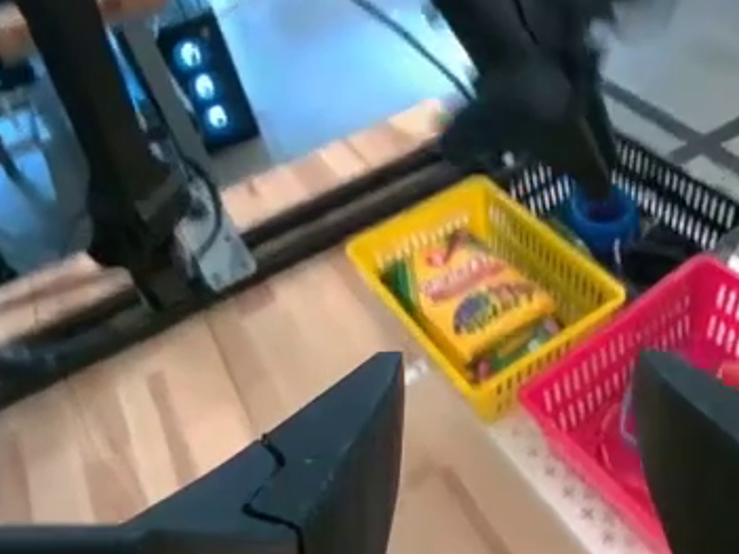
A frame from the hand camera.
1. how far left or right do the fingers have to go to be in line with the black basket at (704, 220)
right: 15.0 cm
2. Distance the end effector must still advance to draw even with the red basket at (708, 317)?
roughly 28.9 cm
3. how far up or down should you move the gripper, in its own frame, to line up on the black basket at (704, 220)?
down: 7.6 cm
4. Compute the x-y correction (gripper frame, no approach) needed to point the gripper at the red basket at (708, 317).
right: 13.6 cm / down: 11.8 cm
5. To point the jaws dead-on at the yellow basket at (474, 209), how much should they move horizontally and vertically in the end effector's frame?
left: 0.7 cm / down: 7.5 cm
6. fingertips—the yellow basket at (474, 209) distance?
roughly 38.6 cm
